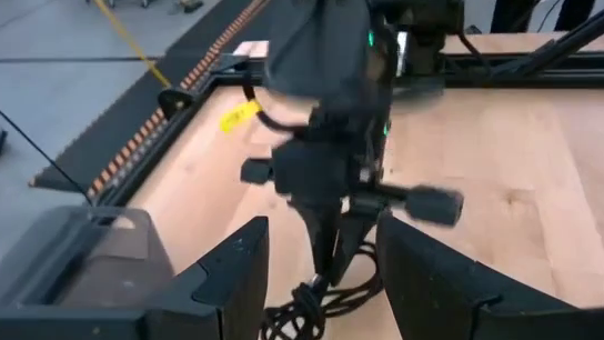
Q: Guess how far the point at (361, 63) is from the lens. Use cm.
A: 19 centimeters
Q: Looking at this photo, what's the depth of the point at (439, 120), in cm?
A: 51 centimeters
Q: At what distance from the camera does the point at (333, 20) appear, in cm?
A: 19 centimeters
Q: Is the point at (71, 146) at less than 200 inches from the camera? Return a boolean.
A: true
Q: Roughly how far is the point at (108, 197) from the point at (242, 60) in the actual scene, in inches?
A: 14 inches
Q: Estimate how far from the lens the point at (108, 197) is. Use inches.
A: 18 inches
